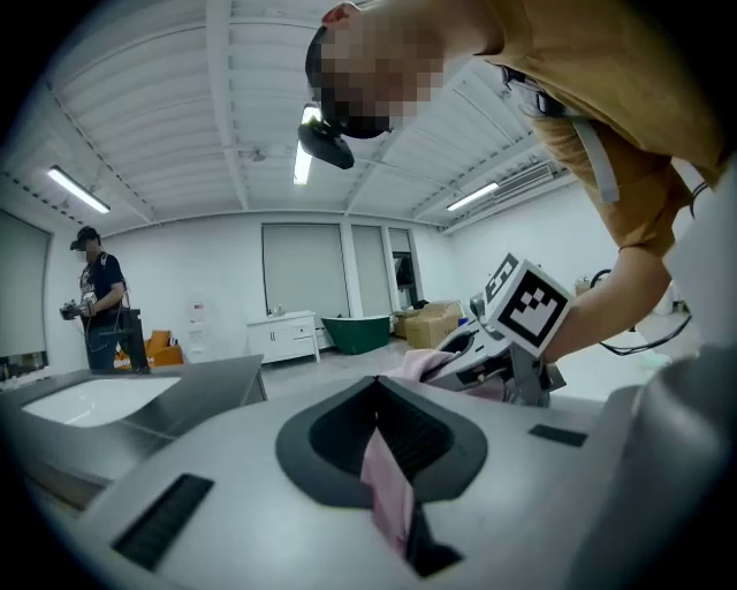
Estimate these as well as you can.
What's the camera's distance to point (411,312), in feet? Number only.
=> 10.4
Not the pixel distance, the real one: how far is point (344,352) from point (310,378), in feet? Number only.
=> 2.9
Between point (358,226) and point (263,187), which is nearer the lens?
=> point (263,187)
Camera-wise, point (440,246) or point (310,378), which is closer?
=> point (310,378)
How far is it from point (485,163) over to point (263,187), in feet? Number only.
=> 12.1
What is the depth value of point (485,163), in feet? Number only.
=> 7.3
